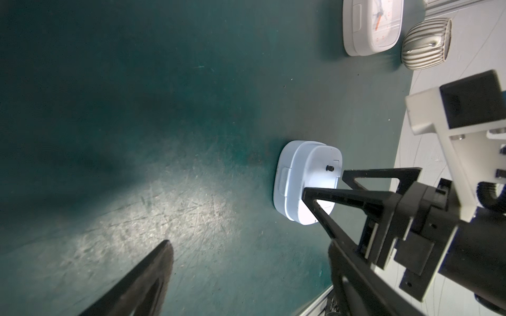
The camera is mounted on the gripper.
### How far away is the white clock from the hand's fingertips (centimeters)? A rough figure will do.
About 30cm

